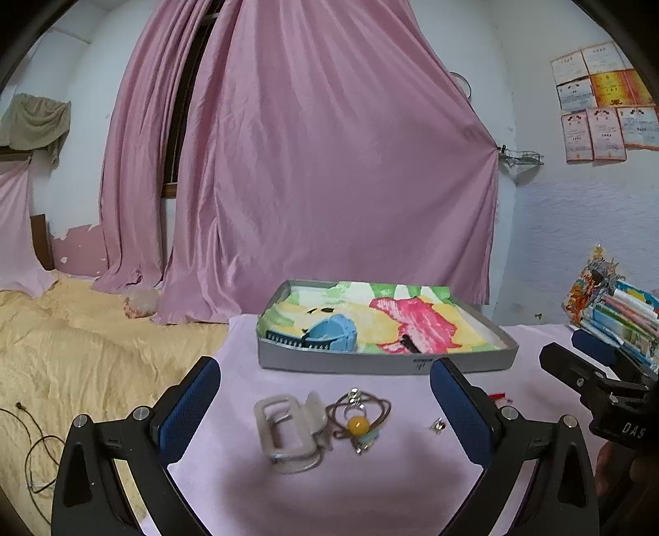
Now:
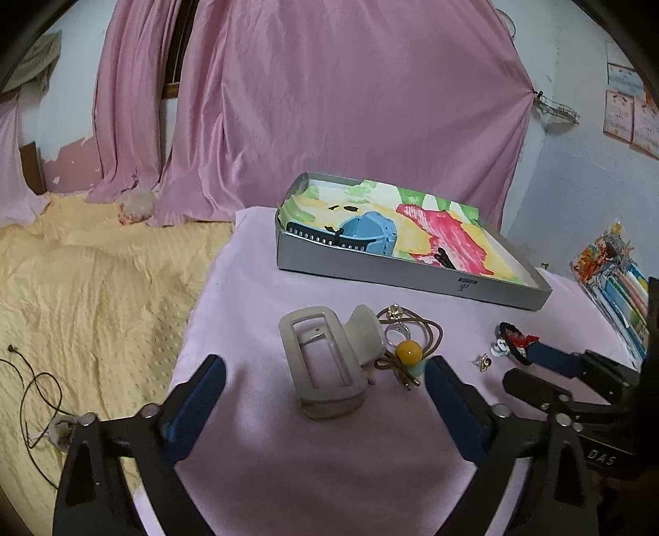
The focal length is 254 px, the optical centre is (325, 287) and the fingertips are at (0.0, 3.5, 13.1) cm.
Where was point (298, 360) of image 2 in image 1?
[266, 432]
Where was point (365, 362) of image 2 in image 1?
[315, 431]
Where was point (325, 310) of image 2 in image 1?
[289, 396]
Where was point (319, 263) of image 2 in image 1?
[292, 361]
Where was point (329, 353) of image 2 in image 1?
[296, 428]
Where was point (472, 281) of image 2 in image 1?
[427, 359]
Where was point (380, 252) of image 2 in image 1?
[342, 348]
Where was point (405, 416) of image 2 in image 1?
[355, 471]
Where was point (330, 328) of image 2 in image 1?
[291, 409]
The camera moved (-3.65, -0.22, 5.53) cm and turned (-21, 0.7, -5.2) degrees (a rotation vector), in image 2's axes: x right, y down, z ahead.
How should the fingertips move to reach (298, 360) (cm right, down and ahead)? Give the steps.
Same point in image 1: (266, 432)
Lens distortion: too large to triangulate
Depth by eye ~ 12.4 cm
Right of the camera ~ -1.4 cm
Down from the camera ~ 3.7 cm
Offset = (right, down, depth) - fingertips = (-1.4, 3.7, 12.4) - (0.0, 3.5, 13.1) = (-1.4, 0.2, -0.7) cm
If I closed now, would that point be between the fingertips? yes
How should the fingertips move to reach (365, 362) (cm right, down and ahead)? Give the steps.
Same point in image 1: (315, 431)
Lens distortion: noticeable, but triangulation still works here
Corrected for the turn = (315, 431) rotated by (21, -0.7, 5.2) degrees = (306, 324)
Shift in x = 306 - 365 = -59 px
Pixels from centre = 306 - 325 = -19 px
Depth = (focal length * move right - pixels from centre * move ahead) / shift = (254 * (-3.65) - (-19) * 5.53) / (-59) = (-927.1 - (-105.07)) / (-59) = -822.03 / (-59) = 13.9 cm
Right of the camera = (x - centre x) * depth / focal length = (365 - 325) * 13.9 / 254 = 2.2 cm
Down from the camera = (y - centre y) * depth / focal length = (362 - 287) * 13.9 / 254 = 4.1 cm
Offset = (right, down, depth) - fingertips = (2.2, 4.1, 13.9) - (0.0, 3.5, 13.1) = (2.2, 0.6, 0.8) cm
If I closed now, would that point be between the fingertips? maybe
